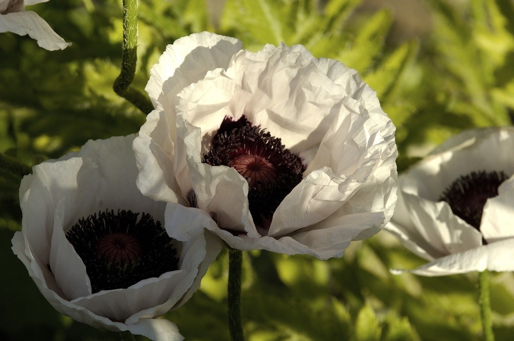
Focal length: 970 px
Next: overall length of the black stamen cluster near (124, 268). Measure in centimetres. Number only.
5.0

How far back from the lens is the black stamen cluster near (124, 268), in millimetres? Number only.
438

